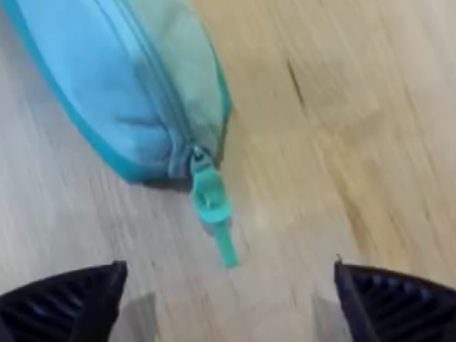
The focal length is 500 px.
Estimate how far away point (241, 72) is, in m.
0.306
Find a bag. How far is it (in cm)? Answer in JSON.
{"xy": [117, 43], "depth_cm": 20.8}
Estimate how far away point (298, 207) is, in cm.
29.4
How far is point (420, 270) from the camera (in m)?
0.293
